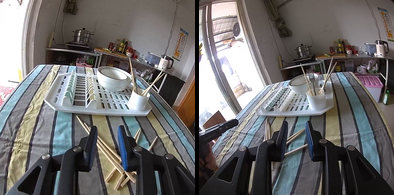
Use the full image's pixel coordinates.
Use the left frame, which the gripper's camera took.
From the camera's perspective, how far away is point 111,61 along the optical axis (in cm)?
157.4

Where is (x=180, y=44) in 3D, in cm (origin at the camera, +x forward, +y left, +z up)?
(135.3, -154.3, 105.5)

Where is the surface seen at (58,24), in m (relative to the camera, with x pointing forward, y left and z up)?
(1.187, 0.591, 1.068)

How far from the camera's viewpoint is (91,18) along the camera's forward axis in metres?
1.344

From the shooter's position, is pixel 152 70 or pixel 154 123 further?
pixel 152 70

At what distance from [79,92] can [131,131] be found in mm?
234

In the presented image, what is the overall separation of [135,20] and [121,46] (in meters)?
0.549

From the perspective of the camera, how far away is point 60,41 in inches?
59.17

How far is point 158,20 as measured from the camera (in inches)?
47.90

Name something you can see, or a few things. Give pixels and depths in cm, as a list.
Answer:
- rack [81, 109]: 30.8 cm

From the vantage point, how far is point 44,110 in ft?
0.945

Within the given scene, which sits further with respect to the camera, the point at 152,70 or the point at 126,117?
the point at 152,70

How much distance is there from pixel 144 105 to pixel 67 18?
5.848 feet

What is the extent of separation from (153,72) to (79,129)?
1.772m

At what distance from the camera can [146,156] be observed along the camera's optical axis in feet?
0.203

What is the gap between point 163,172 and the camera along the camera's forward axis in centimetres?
4.8

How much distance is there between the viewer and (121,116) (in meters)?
0.331

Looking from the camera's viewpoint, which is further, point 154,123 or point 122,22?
point 122,22
